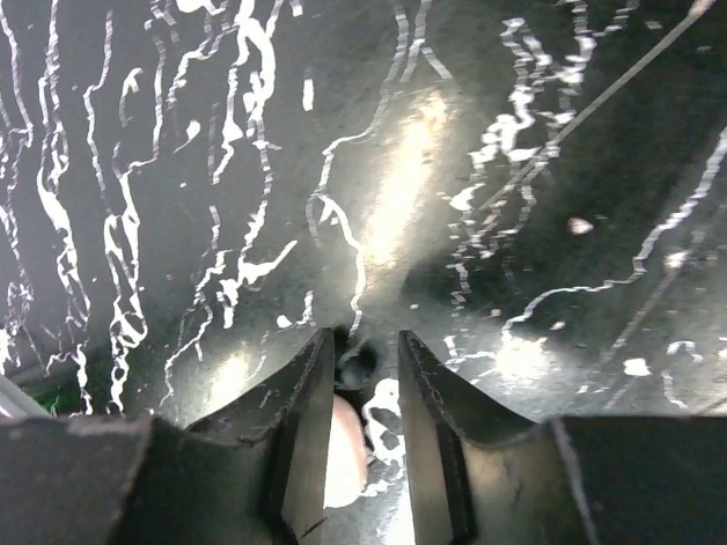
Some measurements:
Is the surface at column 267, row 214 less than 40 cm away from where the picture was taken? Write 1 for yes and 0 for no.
1

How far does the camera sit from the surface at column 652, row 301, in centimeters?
13.3 cm.

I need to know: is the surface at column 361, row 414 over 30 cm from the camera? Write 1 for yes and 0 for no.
0

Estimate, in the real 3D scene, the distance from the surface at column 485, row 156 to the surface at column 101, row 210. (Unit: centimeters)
19.8 cm.

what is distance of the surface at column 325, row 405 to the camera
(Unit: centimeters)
11.9 cm.

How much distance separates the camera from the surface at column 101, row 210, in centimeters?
23.6 cm.

